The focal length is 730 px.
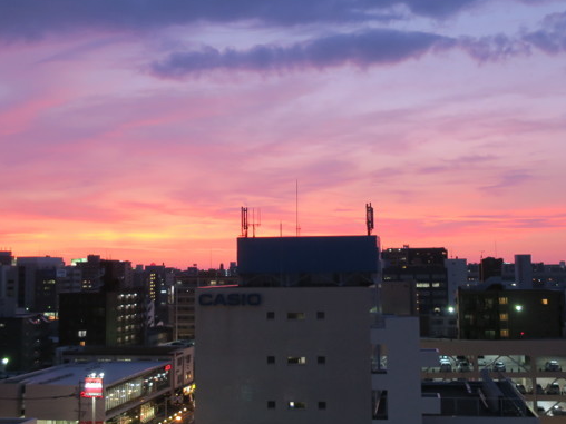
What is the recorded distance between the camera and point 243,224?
55.0 meters

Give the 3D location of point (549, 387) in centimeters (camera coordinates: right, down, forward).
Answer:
(2936, 1929, 8204)

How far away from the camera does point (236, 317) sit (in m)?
45.0

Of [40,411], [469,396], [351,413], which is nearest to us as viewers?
[351,413]

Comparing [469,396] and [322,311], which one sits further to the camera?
[469,396]

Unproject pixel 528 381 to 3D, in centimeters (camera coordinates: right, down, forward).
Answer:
(2698, 1853, 8181)

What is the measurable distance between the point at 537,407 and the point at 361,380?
44.8 m

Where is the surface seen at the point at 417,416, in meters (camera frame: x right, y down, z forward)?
(7.92, 12.08, 43.98)

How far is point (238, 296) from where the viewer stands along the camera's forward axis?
45009 millimetres

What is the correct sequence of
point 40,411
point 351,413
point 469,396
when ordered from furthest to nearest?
1. point 40,411
2. point 469,396
3. point 351,413

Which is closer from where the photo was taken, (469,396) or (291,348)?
(291,348)

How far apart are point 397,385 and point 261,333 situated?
8731mm

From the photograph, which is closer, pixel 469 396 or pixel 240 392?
pixel 240 392

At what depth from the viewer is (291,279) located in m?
46.7

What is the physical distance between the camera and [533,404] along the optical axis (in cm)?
7896

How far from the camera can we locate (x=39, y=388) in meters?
78.3

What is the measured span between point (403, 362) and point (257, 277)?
34.3 feet

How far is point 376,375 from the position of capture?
4501 cm

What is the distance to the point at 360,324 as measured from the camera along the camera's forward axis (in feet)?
143

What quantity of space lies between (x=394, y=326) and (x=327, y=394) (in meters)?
5.88

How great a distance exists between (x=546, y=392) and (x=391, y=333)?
145ft

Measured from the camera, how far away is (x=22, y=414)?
7719 centimetres

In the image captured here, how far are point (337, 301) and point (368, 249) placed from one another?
4886 millimetres
